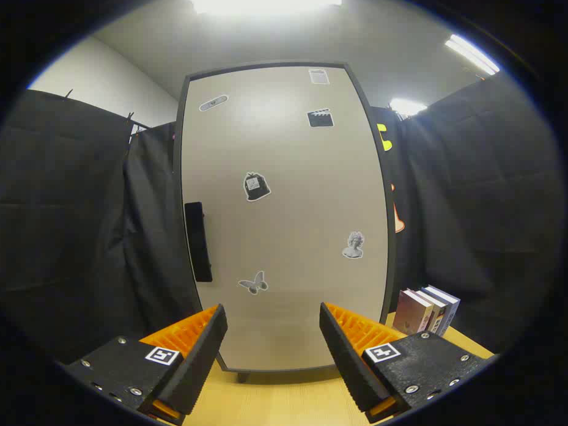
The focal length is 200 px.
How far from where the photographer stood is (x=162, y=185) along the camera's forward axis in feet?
3.172

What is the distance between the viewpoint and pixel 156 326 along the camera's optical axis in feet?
2.407

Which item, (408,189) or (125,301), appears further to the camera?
(408,189)

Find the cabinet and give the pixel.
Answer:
(285,220)

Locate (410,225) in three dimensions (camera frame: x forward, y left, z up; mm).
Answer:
(939, -693, -67)

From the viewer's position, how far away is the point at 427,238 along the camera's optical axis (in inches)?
34.21

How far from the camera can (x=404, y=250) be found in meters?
0.923

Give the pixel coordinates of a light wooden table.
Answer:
(282, 400)

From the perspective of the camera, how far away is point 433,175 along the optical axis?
830 millimetres

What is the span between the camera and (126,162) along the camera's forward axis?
91.4 cm

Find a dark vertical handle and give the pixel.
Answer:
(198, 241)

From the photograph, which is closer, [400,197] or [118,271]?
[118,271]

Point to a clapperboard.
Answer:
(320, 118)

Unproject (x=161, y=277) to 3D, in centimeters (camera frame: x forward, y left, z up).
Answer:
(82.2, 61.7, -36.8)

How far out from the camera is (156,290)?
79.4 cm

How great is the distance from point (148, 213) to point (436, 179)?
153.3cm

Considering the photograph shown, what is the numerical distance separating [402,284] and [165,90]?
3117 mm

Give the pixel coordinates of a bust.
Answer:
(353, 245)

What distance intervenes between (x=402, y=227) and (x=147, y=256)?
1344 mm

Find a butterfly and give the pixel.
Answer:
[254, 283]

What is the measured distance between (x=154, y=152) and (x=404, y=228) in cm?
154.6

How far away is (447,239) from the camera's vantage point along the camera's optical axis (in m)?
0.748
